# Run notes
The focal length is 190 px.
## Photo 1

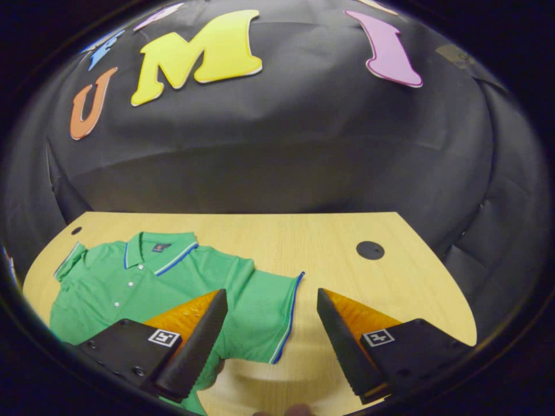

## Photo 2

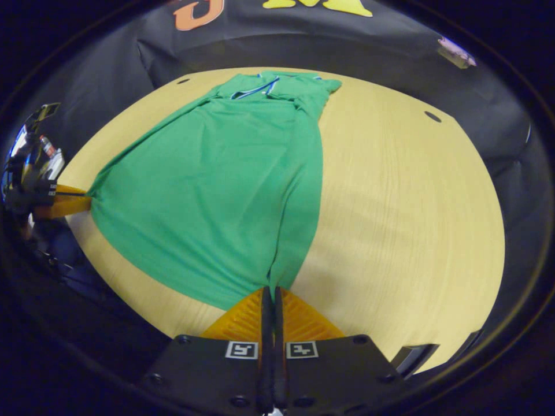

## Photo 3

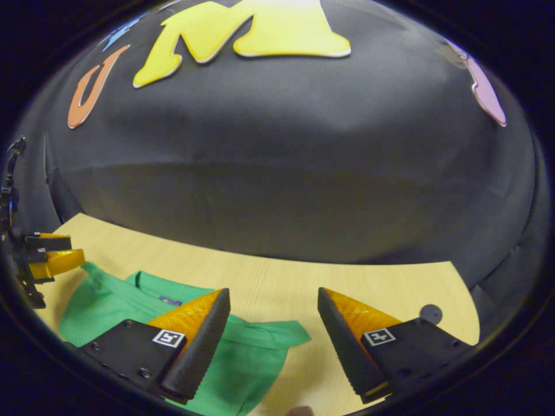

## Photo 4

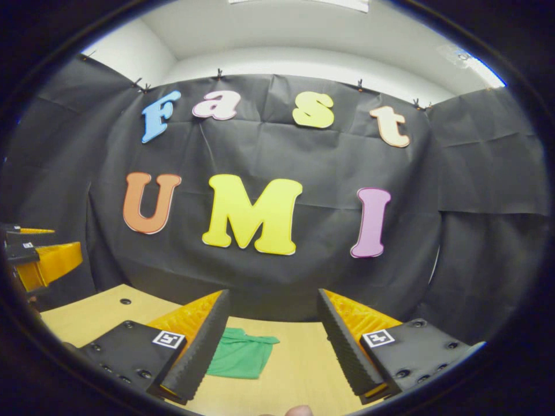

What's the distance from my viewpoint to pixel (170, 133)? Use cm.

~72 cm

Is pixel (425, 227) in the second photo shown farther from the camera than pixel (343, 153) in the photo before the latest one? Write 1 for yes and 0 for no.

0

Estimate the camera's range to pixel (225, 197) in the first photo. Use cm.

~42 cm

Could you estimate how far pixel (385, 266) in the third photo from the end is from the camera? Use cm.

~14 cm

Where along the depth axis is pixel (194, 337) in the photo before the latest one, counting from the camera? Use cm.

~7 cm

